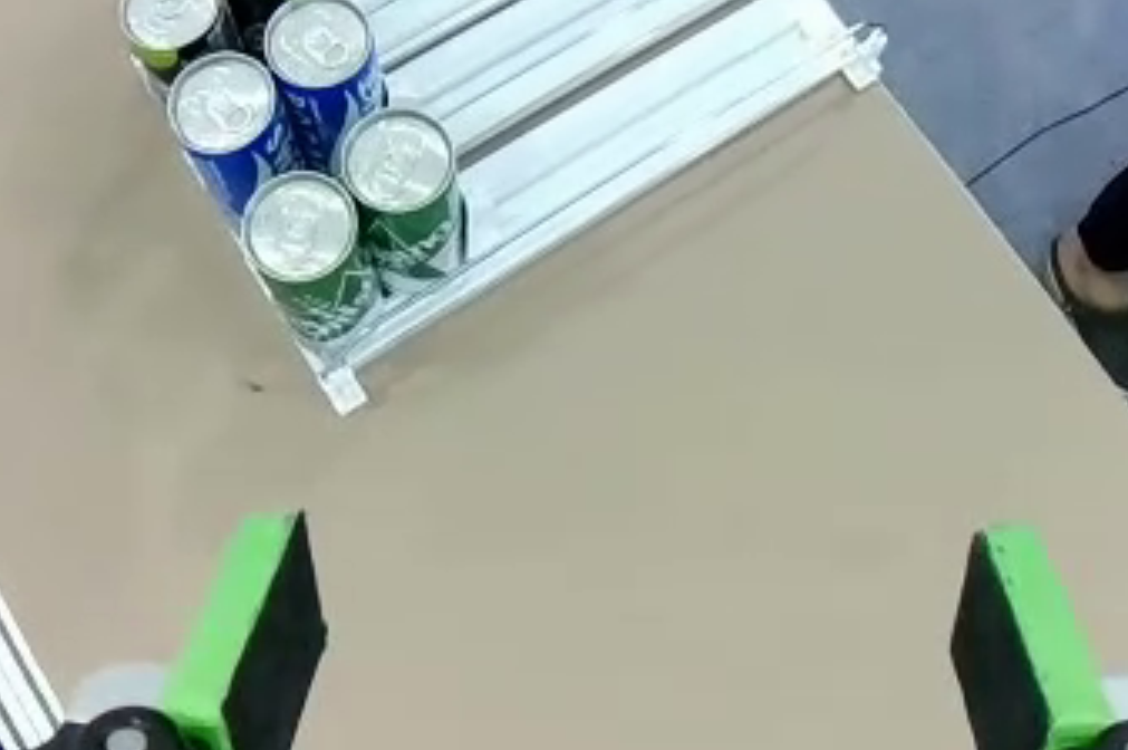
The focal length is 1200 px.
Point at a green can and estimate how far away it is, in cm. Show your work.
Location: (302, 249)
Edge pixels: (263, 280), (359, 232)
Size in the image = sqrt((359 - 263)^2 + (280 - 232)^2) = 107 px
True size: about 4.8 cm
Distance from the camera = focal length * true size / size in the image = 1200 * 4.8 / 107 = 53.8 cm
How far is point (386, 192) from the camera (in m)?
0.526
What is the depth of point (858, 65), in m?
0.723
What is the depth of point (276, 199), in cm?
52.0
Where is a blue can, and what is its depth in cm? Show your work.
Location: (222, 108)
Edge pixels: (187, 156), (280, 102)
Size in the image = sqrt((280 - 187)^2 + (156 - 102)^2) = 108 px
True size: about 5.0 cm
Distance from the camera = focal length * true size / size in the image = 1200 * 5.0 / 108 = 55.6 cm
